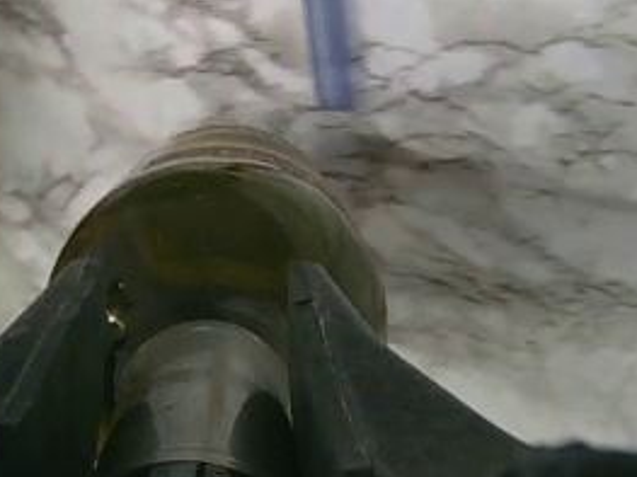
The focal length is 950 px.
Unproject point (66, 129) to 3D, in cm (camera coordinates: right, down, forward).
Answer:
(-13.3, -5.8, 49.0)

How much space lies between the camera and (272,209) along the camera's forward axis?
192 mm

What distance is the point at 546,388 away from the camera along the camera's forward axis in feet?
1.161

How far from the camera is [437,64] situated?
0.363 m

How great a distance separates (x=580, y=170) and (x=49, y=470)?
278mm

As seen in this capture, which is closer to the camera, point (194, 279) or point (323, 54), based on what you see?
point (194, 279)

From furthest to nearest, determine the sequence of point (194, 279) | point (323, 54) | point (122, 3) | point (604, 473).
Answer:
point (122, 3)
point (323, 54)
point (194, 279)
point (604, 473)

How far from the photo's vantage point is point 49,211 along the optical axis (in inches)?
19.87

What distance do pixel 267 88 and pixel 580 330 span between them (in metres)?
0.164

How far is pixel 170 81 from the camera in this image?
0.444 meters

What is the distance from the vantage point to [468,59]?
0.356m

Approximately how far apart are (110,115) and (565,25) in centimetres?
23.5

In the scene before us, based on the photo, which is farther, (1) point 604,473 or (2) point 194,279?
(2) point 194,279

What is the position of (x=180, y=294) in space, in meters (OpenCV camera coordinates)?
(-0.025, 0.010, 0.169)

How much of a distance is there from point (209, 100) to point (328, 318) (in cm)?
32.8

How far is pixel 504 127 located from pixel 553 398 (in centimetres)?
9.9

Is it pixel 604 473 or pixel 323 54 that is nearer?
pixel 604 473

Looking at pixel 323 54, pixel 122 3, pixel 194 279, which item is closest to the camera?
pixel 194 279

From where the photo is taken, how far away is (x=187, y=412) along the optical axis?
112 millimetres

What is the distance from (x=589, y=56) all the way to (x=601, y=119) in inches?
0.87

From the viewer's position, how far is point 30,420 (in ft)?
0.281

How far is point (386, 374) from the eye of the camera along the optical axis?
9.8cm

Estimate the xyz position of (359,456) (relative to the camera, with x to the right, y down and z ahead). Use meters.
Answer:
(0.003, 0.017, 0.076)
